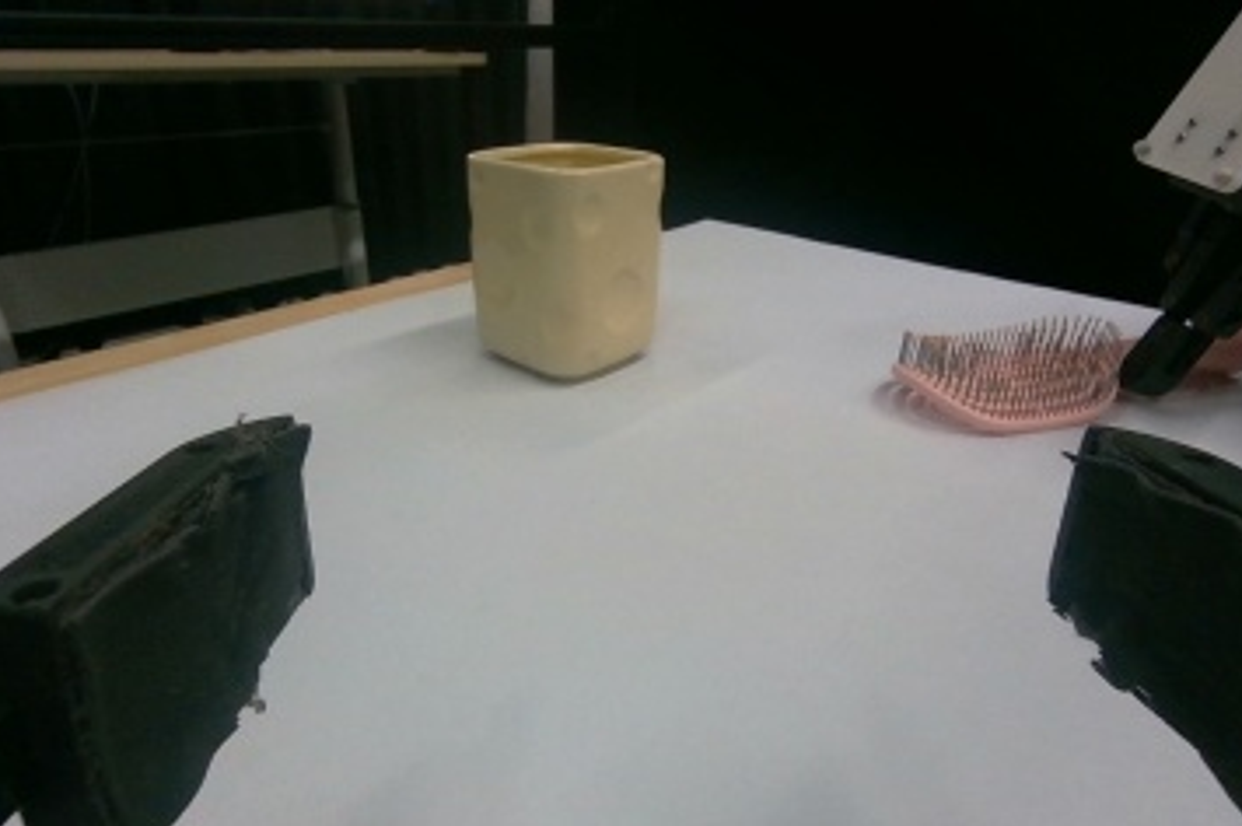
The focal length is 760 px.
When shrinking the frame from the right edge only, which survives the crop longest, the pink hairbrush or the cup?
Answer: the cup
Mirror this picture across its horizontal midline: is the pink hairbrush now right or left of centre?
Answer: right
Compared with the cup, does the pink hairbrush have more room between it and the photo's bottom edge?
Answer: no
